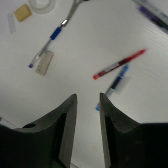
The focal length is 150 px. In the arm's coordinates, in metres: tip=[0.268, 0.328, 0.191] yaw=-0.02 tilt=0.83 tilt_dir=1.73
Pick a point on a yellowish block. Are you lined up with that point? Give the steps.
Yellowish block: pixel (22, 13)
Going straight down, the gripper lands at: (107, 81)
Offset right in the image: about -0.178 m
Offset up in the image: about 0.148 m
Image right, in the arm's axes = (cos(yaw), sin(yaw)) = (cos(-0.02), sin(-0.02)) = (1.000, -0.020)
Image up, in the arm's axes = (-sin(yaw), cos(yaw)) = (0.020, 1.000)
Move = offset right * image right + offset up * image up = -0.178 * (1.000, -0.020) + 0.148 * (0.020, 1.000) = (-0.175, 0.152) m
Goal = tip + move = (0.268, 0.328) + (-0.175, 0.152) = (0.093, 0.480) m
Distance to move = sqrt((-0.175)^2 + 0.152^2) = 0.232 m
Lined up (within 0.02 m)? 0.232 >= 0.02, so no
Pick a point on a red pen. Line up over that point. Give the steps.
Red pen: pixel (119, 64)
Going straight down, the gripper lands at: (107, 81)
Offset right in the image: about 0.025 m
Offset up in the image: about 0.035 m
Image right, in the arm's axes = (cos(yaw), sin(yaw)) = (cos(-0.02), sin(-0.02)) = (1.000, -0.020)
Image up, in the arm's axes = (-sin(yaw), cos(yaw)) = (0.020, 1.000)
Move = offset right * image right + offset up * image up = 0.025 * (1.000, -0.020) + 0.035 * (0.020, 1.000) = (0.026, 0.035) m
Goal = tip + move = (0.268, 0.328) + (0.026, 0.035) = (0.294, 0.363) m
Distance to move = sqrt(0.026^2 + 0.035^2) = 0.044 m
Lined up before the move (within 0.02 m)? 0.044 >= 0.02, so no
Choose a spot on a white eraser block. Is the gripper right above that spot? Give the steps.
White eraser block: pixel (44, 62)
Going straight down, the gripper lands at: (107, 81)
Offset right in the image: about -0.139 m
Offset up in the image: about 0.042 m
Image right, in the arm's axes = (cos(yaw), sin(yaw)) = (cos(-0.02), sin(-0.02)) = (1.000, -0.020)
Image up, in the arm's axes = (-sin(yaw), cos(yaw)) = (0.020, 1.000)
Move = offset right * image right + offset up * image up = -0.139 * (1.000, -0.020) + 0.042 * (0.020, 1.000) = (-0.138, 0.045) m
Goal = tip + move = (0.268, 0.328) + (-0.138, 0.045) = (0.130, 0.373) m
Distance to move = sqrt((-0.138)^2 + 0.045^2) = 0.145 m
Lined up (within 0.02 m)? 0.145 >= 0.02, so no
